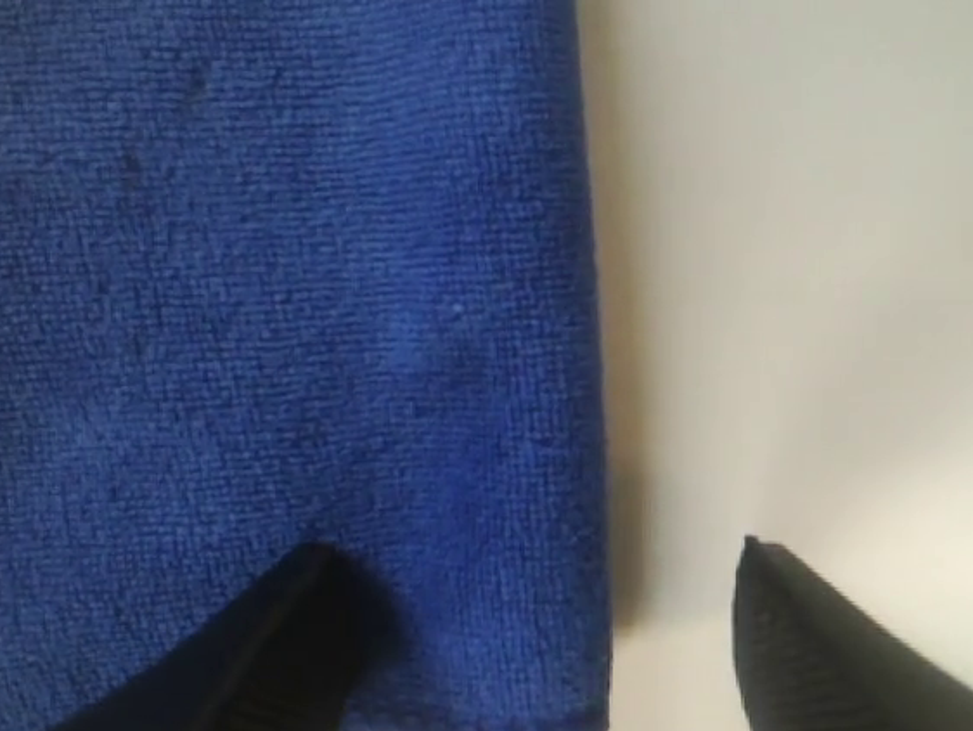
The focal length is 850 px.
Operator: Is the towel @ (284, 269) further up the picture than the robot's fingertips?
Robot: Yes.
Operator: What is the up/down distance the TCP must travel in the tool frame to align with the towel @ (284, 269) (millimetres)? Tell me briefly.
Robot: Around 44 mm up, I think.
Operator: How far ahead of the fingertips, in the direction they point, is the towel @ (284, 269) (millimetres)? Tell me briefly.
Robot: Roughly 15 mm ahead of the tips.
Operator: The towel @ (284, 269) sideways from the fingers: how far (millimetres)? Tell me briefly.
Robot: Something like 35 mm left.
